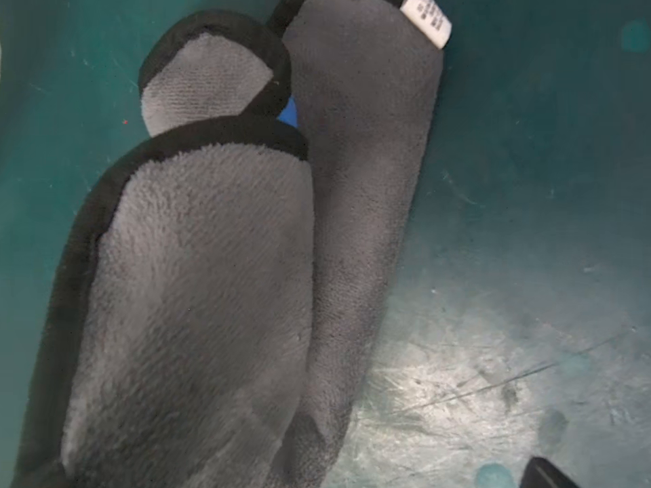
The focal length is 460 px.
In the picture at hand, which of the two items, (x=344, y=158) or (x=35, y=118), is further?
(x=35, y=118)

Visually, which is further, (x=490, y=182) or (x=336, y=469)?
(x=336, y=469)

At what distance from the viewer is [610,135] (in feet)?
0.591

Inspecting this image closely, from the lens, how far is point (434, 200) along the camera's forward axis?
7.76 inches

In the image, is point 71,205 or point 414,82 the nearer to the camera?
point 414,82

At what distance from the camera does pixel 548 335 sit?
0.638 feet

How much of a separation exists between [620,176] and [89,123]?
244mm

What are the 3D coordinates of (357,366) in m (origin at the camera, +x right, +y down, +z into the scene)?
(0.012, 0.049, 0.200)

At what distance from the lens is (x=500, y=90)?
0.186 meters

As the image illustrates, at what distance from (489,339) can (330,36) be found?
0.134 meters

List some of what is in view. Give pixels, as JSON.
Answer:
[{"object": "grey cloth", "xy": [207, 290]}]

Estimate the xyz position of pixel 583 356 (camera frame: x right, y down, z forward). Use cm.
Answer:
(10.0, 4.1, 19.3)

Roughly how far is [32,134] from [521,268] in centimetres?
25.9

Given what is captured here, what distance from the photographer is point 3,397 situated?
27.6 cm

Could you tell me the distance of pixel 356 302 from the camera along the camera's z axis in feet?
0.640

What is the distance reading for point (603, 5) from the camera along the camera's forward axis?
0.575 feet

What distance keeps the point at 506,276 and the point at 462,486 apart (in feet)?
0.296

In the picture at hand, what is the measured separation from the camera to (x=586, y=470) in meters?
0.198
